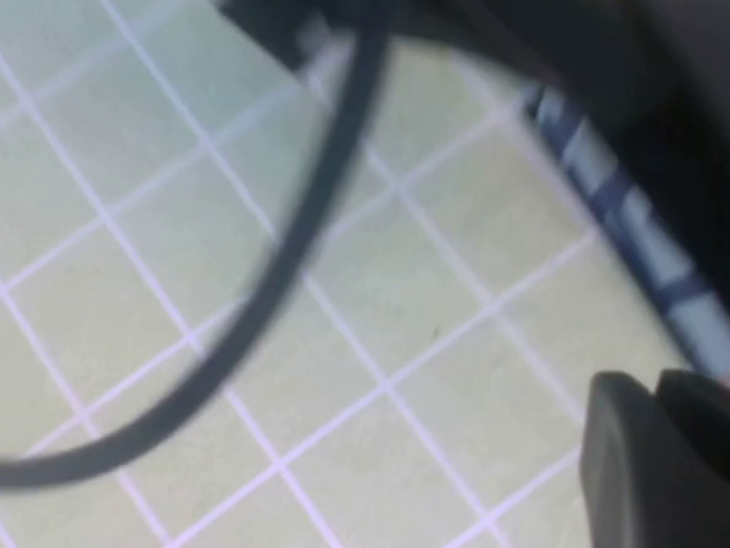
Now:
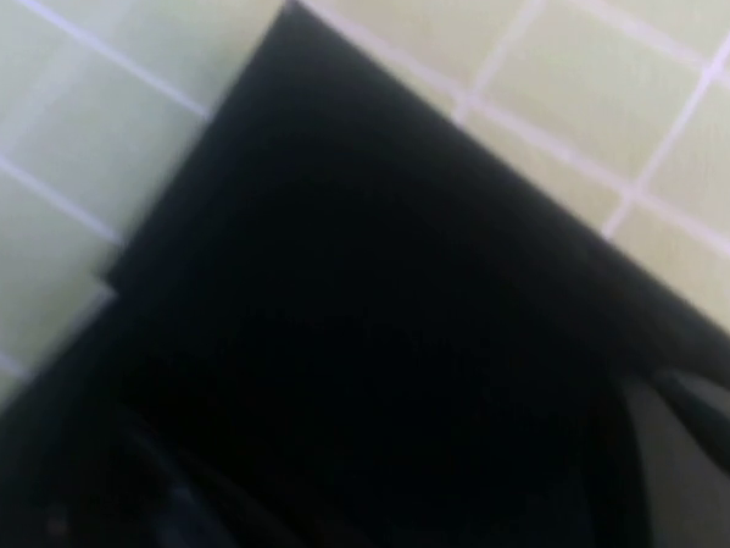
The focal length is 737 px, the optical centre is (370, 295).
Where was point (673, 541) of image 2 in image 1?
on the gripper
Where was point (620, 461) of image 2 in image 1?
on the gripper
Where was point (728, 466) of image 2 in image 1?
on the gripper
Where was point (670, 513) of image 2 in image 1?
on the gripper
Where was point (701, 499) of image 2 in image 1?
on the gripper
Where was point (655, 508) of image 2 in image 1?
on the gripper
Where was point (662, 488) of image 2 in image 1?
on the gripper
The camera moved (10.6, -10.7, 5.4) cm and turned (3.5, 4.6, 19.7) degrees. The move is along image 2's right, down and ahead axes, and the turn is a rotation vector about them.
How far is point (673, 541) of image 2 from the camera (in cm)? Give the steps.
Same point in image 1: it moves with the camera, so can't triangulate
Estimated depth ~ 7.2 cm
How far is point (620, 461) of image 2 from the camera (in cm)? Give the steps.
Same point in image 1: it moves with the camera, so can't triangulate
Estimated depth ~ 10.1 cm
